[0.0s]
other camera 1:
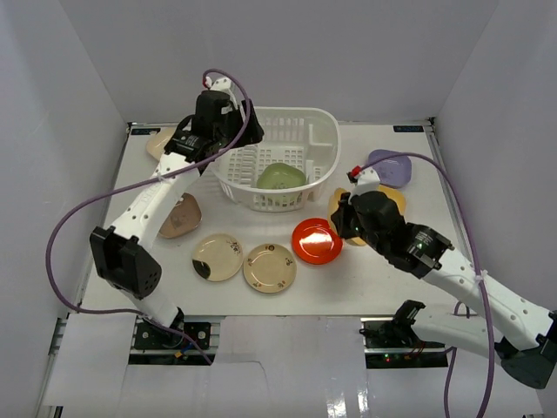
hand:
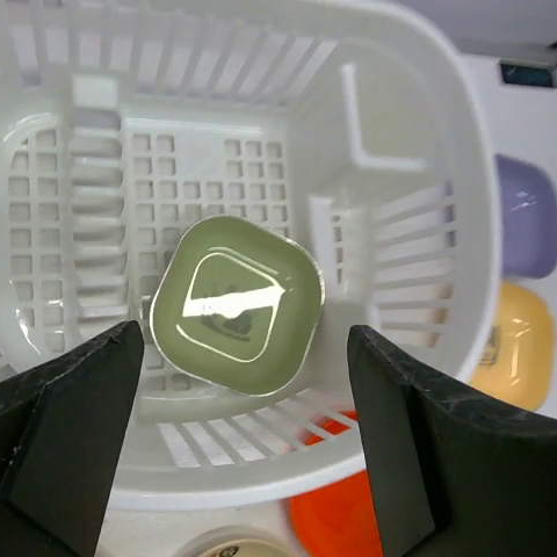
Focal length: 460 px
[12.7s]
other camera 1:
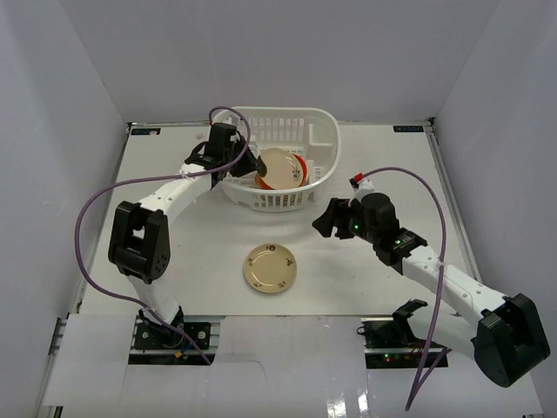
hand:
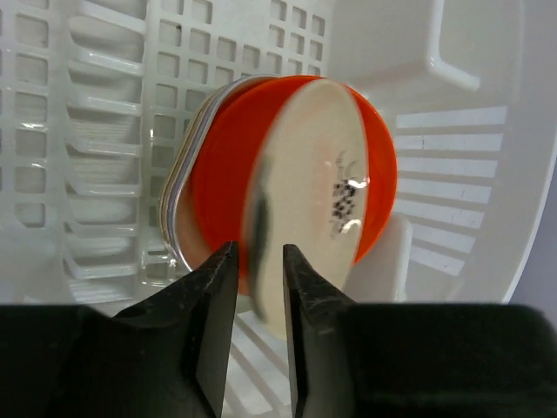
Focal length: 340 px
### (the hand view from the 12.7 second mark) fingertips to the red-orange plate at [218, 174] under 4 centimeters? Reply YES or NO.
NO

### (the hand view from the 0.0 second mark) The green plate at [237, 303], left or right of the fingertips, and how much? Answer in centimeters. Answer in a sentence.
Measured sideways from the fingers, the position of the green plate at [237, 303] is 1.5 centimeters left.

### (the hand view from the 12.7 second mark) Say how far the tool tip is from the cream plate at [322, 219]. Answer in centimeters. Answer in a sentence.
From the end effector fingertips to the cream plate at [322, 219] it is 10.2 centimeters.

